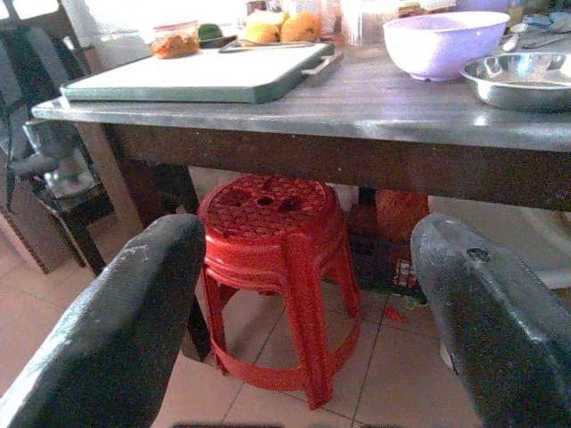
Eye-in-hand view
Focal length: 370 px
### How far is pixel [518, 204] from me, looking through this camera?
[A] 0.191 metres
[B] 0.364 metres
[B]

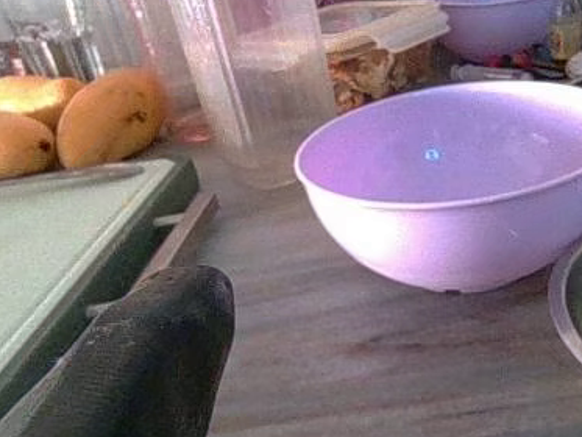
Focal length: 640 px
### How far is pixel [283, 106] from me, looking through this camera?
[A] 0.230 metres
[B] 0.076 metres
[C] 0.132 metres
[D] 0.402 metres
[D]

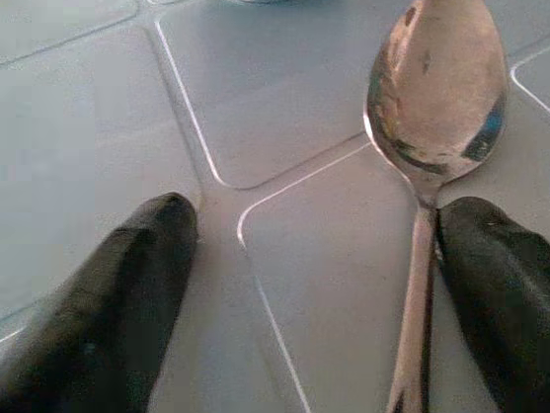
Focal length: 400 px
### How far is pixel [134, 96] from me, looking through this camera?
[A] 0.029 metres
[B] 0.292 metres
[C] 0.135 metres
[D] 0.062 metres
[C]

